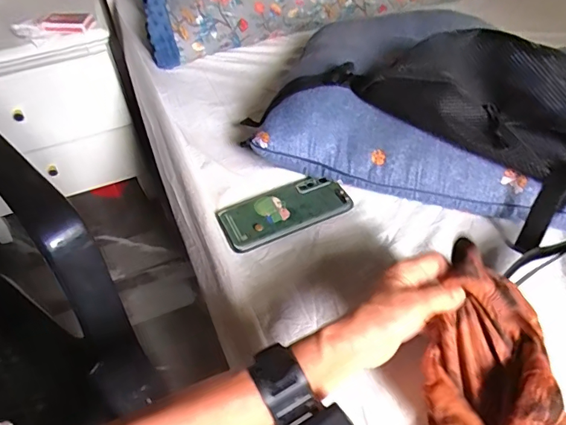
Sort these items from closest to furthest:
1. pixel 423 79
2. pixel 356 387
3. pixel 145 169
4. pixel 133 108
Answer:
pixel 356 387 → pixel 423 79 → pixel 133 108 → pixel 145 169

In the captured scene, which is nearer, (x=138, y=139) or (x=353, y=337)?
(x=353, y=337)

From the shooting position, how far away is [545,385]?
1.105ft

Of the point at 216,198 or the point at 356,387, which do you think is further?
the point at 216,198

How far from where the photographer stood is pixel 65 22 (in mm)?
848

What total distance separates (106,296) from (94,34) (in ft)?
1.969

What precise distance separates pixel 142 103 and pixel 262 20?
26.7 centimetres

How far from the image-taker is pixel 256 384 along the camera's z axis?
342mm

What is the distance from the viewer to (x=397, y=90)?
22.18 inches

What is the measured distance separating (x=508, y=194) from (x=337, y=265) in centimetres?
21.5

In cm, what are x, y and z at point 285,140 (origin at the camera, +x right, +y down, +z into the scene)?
(0.3, -9.1, 57.9)

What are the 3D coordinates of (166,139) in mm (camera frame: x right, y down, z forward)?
(-171, -107, 676)

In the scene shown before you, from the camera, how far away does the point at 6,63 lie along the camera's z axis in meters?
0.840

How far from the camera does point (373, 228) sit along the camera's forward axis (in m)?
0.556

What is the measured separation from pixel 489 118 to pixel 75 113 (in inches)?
31.49

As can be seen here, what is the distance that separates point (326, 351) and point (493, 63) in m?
0.420

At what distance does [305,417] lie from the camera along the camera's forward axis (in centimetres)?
33.8

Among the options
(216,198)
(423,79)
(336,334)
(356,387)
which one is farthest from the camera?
(216,198)

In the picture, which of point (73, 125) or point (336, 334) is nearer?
point (336, 334)

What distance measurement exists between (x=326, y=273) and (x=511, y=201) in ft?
0.759

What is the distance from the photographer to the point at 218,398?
33.4 cm

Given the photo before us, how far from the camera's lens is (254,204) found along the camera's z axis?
0.582 metres

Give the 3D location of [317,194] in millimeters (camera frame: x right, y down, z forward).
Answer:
(44, -23, 592)
